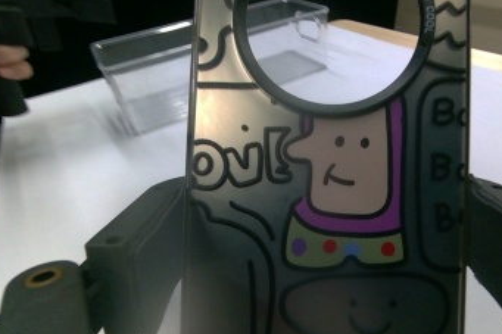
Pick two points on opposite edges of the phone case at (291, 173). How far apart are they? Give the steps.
Actual size: about 6.6 cm
Edges: (187, 173), (465, 173)
Apparent size = 465 - 187 = 278 px
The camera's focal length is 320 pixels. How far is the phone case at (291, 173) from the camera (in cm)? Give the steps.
Depth = focal length * actual size / apparent size = 320 * 6.6 / 278 = 7.6 cm
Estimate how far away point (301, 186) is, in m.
0.07
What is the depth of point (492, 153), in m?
0.25
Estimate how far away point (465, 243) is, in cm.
7.7
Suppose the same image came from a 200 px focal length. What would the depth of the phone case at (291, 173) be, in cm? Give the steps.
Depth = focal length * actual size / apparent size = 200 * 6.6 / 278 = 4.7 cm
